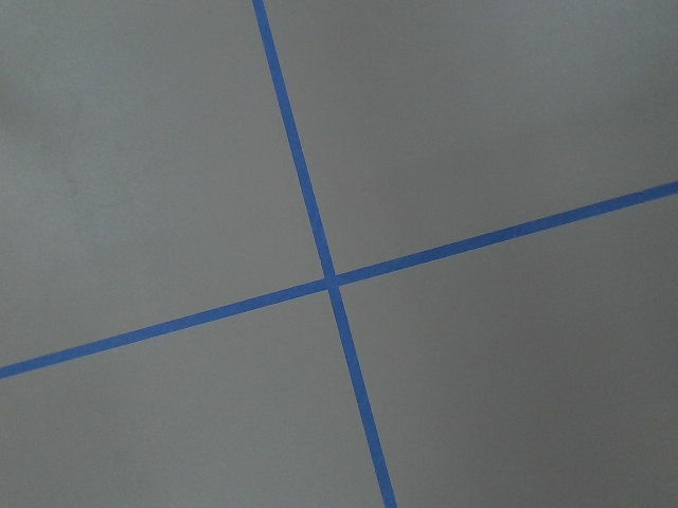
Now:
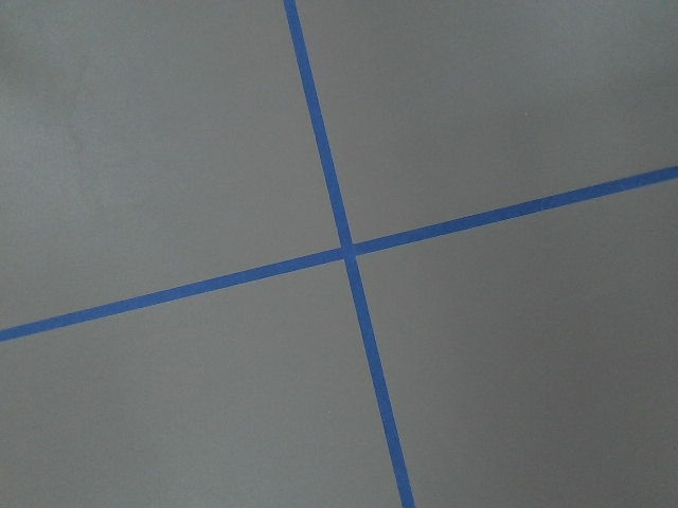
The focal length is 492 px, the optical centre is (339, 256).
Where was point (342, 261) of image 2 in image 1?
[326, 292]
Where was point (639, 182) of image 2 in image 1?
[606, 207]
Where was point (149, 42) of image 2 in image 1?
[139, 90]
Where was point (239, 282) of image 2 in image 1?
[229, 314]
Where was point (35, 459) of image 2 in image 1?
[36, 492]
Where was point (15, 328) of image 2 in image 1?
[16, 365]
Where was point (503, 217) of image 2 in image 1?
[478, 245]
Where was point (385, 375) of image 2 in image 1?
[370, 400]
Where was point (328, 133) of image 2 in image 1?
[310, 170]
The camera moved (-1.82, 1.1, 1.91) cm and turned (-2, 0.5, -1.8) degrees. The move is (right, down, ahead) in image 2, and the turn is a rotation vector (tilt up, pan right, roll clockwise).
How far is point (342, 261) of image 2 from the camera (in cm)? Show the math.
Match in image 1: (326, 292)
Lens distortion: small
Without the rotation = (326, 292) rotated by (2, -0.5, 1.8) degrees = (321, 274)
Shift in x = 321 − 342 = -21 px
Pixels from centre = 321 − 339 = -18 px
Depth = (focal length × move right − pixels from centre × move ahead) ÷ shift = (492 × (-1.82) − (-18) × 1.91) ÷ (-21) = (-895.44 − (-34.38)) ÷ (-21) = -861.06 ÷ (-21) = 41.0 cm
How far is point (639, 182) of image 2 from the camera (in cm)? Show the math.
Match in image 1: (606, 207)
Lens distortion: small
Without the rotation = (606, 207) rotated by (2, -0.5, 1.8) degrees = (603, 198)
Shift in x = 603 − 639 = -36 px
Pixels from centre = 603 − 339 = 264 px
Depth = (focal length × move right − pixels from centre × move ahead) ÷ shift = (492 × (-1.82) − 264 × 1.91) ÷ (-36) = (-895.44 − 504.24) ÷ (-36) = -1399.68 ÷ (-36) = 38.9 cm
